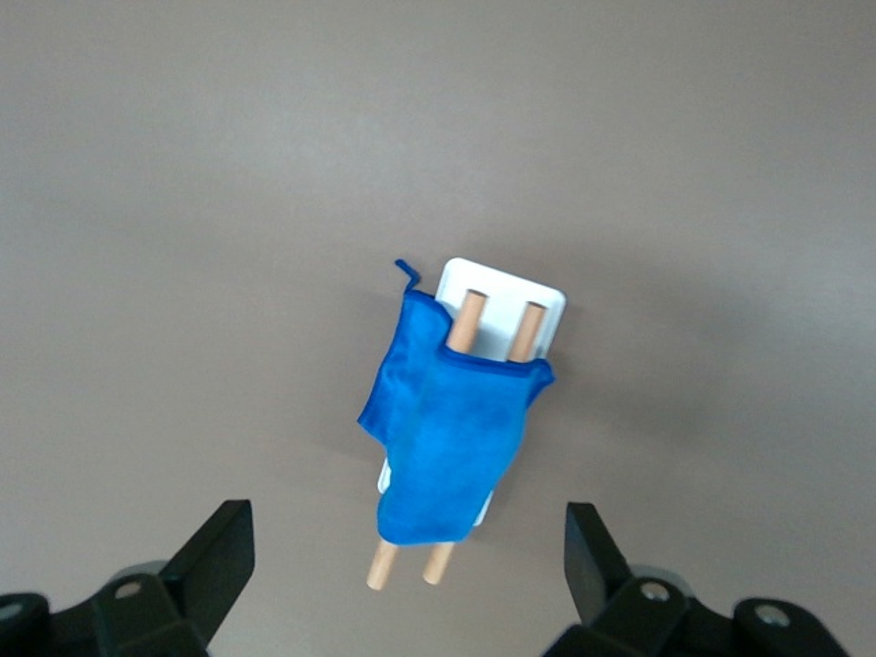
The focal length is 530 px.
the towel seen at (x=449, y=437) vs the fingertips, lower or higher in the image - Higher.
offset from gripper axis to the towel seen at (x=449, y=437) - 1.5 centimeters to the right, 2.6 centimeters down.
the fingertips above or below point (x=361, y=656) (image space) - Above.
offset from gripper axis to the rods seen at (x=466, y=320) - 2.5 centimeters to the right, 5.5 centimeters up.
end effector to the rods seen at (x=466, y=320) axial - 18.3 centimeters.
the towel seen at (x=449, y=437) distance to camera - 36.3 centimeters.
